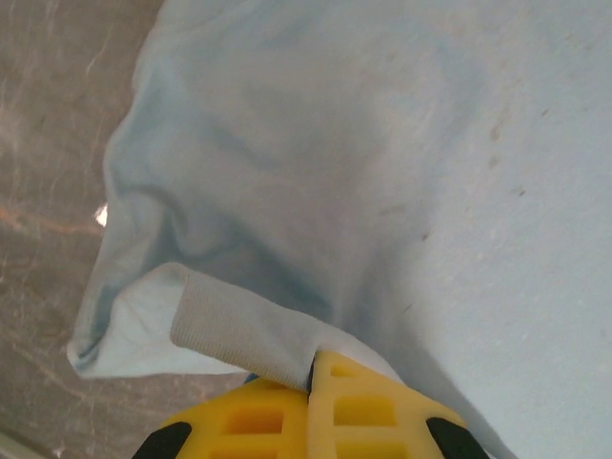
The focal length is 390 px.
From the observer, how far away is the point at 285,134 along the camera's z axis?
19.7 centimetres

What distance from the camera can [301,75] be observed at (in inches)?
7.44

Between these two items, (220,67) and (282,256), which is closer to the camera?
(220,67)

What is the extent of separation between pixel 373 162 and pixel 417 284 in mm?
76

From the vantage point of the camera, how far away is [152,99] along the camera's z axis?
190 millimetres

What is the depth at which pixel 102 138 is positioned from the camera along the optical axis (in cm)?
19.5

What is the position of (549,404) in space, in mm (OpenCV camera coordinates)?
(160, 115, 254)

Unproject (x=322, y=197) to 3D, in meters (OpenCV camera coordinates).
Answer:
(0.009, -0.017, 0.207)

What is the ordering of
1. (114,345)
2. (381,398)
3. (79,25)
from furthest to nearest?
(114,345)
(79,25)
(381,398)

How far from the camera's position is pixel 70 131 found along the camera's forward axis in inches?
7.60

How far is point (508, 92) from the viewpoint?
0.20 meters

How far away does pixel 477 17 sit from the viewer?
0.604 ft

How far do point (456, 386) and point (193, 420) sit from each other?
0.23 meters

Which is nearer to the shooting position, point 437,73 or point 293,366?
point 293,366

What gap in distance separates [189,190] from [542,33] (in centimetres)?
19.1

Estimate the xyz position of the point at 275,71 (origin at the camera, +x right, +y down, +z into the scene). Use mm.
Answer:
(-15, -76, 188)

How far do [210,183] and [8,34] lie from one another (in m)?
0.11

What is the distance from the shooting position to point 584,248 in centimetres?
22.2

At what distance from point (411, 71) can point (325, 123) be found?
0.05m

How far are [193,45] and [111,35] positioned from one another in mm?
38

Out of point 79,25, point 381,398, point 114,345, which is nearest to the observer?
point 381,398

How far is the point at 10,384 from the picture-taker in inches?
9.29

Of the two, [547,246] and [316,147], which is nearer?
[316,147]
